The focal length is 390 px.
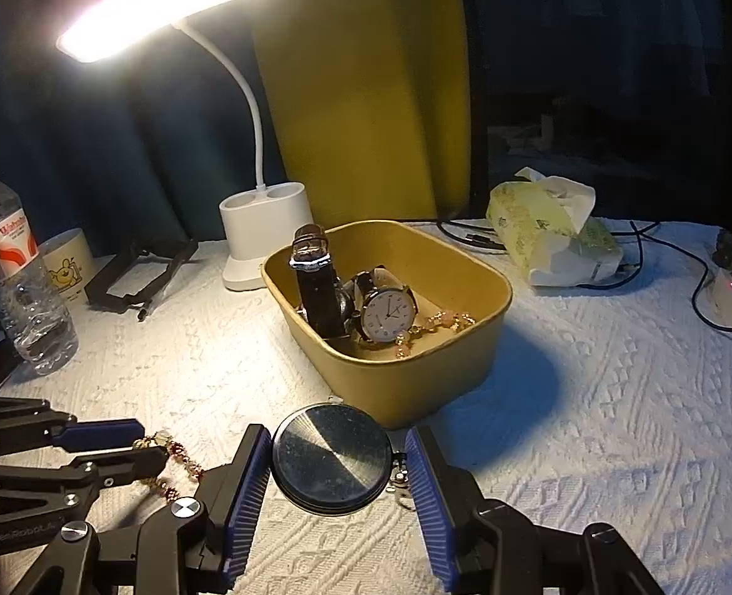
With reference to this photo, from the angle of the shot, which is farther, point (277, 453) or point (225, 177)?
point (225, 177)

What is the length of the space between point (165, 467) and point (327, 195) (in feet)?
1.09

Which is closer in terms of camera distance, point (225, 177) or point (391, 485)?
point (391, 485)

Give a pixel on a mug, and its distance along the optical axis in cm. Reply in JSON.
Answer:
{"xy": [67, 266], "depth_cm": 35.7}

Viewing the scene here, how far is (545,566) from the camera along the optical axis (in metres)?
0.06

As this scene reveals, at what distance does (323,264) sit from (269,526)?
145mm

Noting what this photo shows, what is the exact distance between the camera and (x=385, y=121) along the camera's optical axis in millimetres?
362

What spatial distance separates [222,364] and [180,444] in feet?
0.24

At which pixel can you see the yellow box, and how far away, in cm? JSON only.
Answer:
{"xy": [404, 388], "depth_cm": 17.7}

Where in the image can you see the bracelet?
(182, 457)

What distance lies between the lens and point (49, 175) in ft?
1.35

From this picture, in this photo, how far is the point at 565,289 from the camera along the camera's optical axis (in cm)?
29.0

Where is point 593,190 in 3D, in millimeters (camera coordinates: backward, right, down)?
(-249, 174, -86)

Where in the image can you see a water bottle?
[17, 288]

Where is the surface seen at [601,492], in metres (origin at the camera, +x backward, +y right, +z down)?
(-0.142, 0.116, 0.089)

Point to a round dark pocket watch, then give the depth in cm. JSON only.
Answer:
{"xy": [332, 463], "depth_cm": 10.7}

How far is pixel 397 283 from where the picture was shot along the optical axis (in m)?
0.28

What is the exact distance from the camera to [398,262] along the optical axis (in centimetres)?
30.8

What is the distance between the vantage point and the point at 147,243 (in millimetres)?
434

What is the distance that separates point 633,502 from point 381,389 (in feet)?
0.46

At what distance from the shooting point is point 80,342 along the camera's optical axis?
12.14 inches

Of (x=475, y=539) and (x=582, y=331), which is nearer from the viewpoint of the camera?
(x=475, y=539)

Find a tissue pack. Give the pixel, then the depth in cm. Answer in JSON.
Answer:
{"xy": [554, 238], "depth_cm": 26.3}
